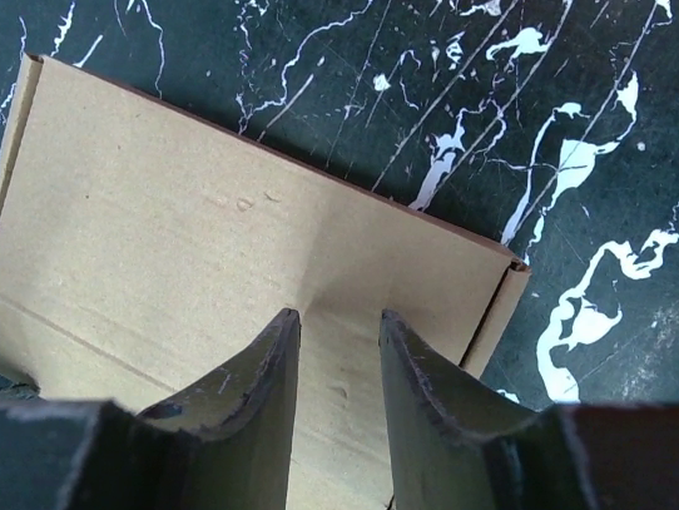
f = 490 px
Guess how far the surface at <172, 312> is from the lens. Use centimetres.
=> Depth: 17.2 cm.
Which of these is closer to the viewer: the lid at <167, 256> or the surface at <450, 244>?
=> The surface at <450, 244> is nearer the lens.
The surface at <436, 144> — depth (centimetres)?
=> 19.2 cm, roughly.
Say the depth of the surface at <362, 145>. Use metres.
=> Looks like 0.199 m.
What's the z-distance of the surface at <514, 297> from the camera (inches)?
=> Approximately 5.7 in.
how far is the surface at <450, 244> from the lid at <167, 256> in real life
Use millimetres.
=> They're about 95 mm apart.
